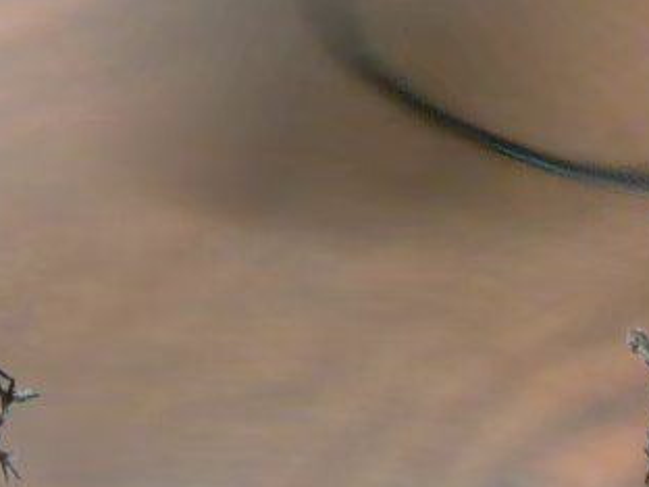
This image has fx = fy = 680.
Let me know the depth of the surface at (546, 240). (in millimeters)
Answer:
213mm
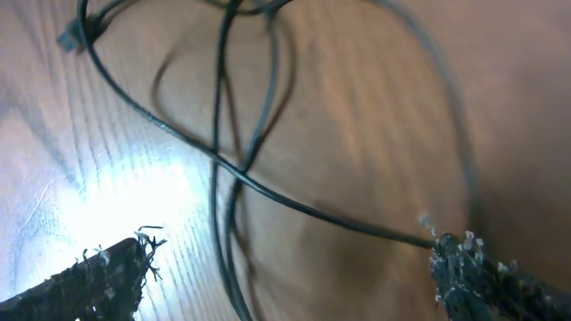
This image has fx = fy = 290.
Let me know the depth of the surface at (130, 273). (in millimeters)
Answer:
88mm
